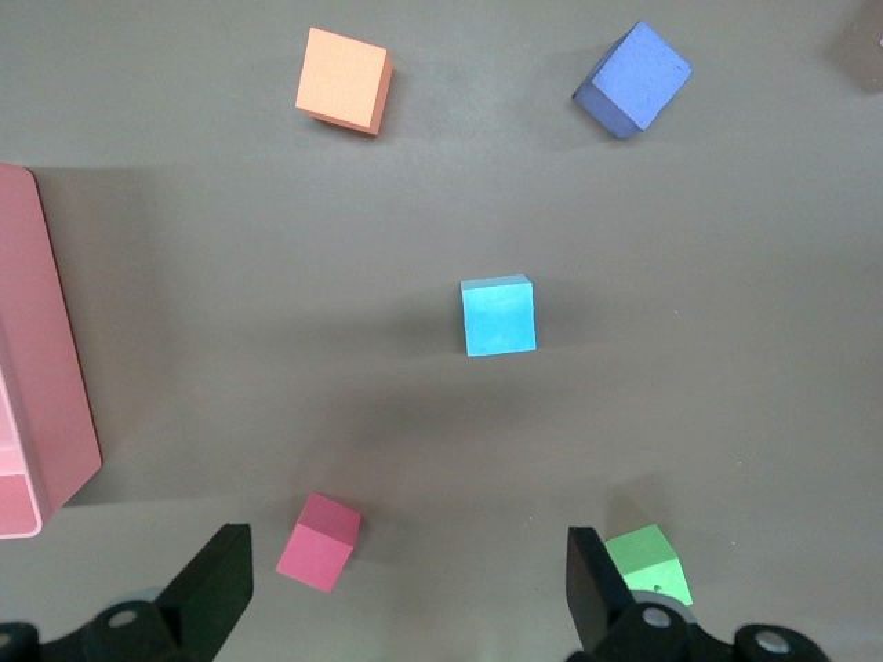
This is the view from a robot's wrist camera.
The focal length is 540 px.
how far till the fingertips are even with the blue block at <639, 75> approx. 27.6 cm
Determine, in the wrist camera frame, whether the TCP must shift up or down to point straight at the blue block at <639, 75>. up
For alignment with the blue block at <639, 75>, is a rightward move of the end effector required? yes
